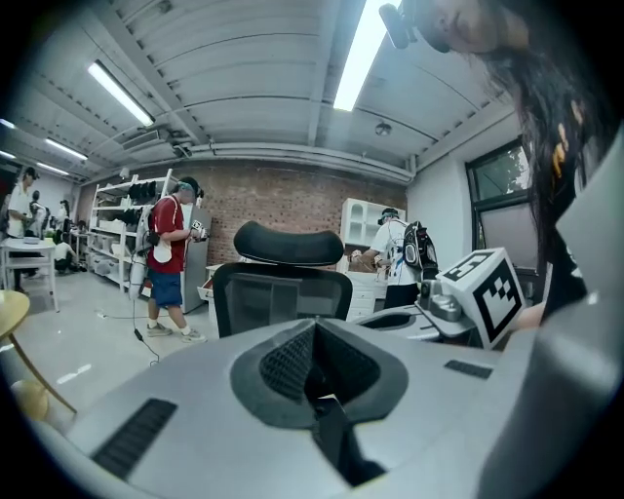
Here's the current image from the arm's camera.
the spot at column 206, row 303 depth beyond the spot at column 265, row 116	0.41 m
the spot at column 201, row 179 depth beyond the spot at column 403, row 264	0.86 m
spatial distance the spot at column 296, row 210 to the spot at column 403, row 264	1.66 m
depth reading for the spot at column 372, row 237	2.09 m
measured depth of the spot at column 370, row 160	1.90 m
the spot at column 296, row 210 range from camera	2.24 m
